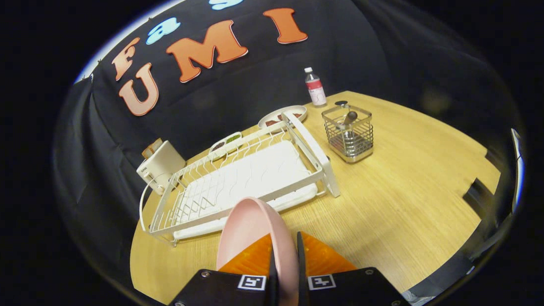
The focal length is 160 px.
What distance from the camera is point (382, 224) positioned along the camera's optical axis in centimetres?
17.5

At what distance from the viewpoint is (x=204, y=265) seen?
220mm

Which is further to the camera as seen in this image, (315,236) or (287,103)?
(287,103)

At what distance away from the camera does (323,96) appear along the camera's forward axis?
0.592m

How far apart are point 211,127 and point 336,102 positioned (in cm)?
60.7

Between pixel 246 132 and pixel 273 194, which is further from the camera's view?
pixel 246 132

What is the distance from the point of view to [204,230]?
10.99 inches

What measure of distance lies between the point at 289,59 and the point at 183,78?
0.506m

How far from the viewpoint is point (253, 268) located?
76 millimetres

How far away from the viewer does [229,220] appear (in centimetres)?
21.3

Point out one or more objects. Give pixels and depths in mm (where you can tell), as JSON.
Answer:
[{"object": "white appliance", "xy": [160, 165], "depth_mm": 495}, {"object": "white dish rack", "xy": [242, 180], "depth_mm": 406}, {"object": "small bottle", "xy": [315, 86], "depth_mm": 564}, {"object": "pink plate", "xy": [252, 228]}, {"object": "wire basket", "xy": [348, 133]}]

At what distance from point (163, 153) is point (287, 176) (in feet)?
1.629

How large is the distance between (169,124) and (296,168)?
73.0 centimetres

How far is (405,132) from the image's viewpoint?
1.032 feet

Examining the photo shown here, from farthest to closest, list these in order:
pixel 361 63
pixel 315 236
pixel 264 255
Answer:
1. pixel 361 63
2. pixel 315 236
3. pixel 264 255

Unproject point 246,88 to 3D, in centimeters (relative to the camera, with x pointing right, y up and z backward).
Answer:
(-12.0, 34.3, -69.1)

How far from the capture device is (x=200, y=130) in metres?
0.768

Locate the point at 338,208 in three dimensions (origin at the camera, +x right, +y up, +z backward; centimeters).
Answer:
(10.9, -10.4, -23.7)
